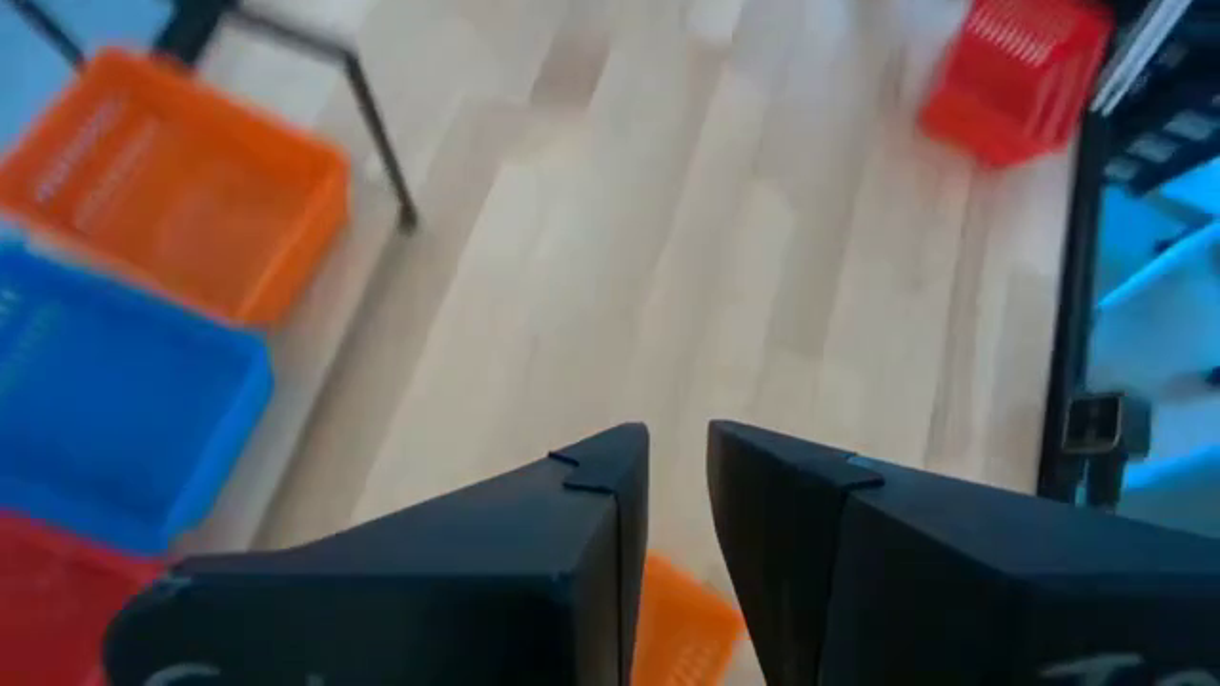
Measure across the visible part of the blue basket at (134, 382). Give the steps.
Actual size: about 12.1 cm
Opposite edges: (57, 525), (144, 295)
Apparent size = sqrt((144 - 57)^2 + (525 - 295)^2) = 246 px
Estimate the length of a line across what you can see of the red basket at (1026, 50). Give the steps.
Actual size: about 12.4 cm
Opposite edges: (951, 46), (1083, 101)
Apparent size = sqrt((1083 - 951)^2 + (101 - 46)^2) = 143 px
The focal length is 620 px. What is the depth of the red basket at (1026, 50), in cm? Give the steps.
Distance = focal length * actual size / apparent size = 620 * 12.4 / 143 = 53.8 cm
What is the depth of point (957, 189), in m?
0.558
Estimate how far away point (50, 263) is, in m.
0.314
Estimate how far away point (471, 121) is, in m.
0.487
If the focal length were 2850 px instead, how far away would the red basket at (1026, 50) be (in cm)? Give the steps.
Distance = focal length * actual size / apparent size = 2850 * 12.4 / 143 = 247.1 cm
